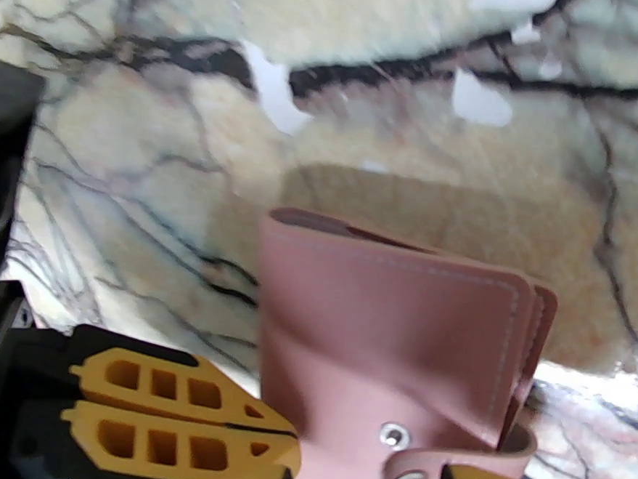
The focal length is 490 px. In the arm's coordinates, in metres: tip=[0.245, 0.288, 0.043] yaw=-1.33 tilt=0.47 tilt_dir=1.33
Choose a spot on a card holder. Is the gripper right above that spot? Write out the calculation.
Card holder: pixel (401, 354)
Spot straight below the gripper: (418, 392)
Offset right in the picture ≈ -0.005 m
Offset up in the picture ≈ 0.009 m
Picture right, in the arm's axes = (cos(yaw), sin(yaw)) = (cos(-1.33), sin(-1.33)) = (0.238, -0.971)
Picture up, in the arm's axes = (-sin(yaw), cos(yaw)) = (0.971, 0.238)
Move = offset right × picture right + offset up × picture up = -0.005 × (0.238, -0.971) + 0.009 × (0.971, 0.238) = (0.008, 0.007) m
Target = tip + move = (0.245, 0.288) + (0.008, 0.007) = (0.253, 0.295) m
Length of the move = √(0.008² + 0.007²) = 0.011 m
Lined up (within 0.02 m)? 0.011 < 0.02, so yes
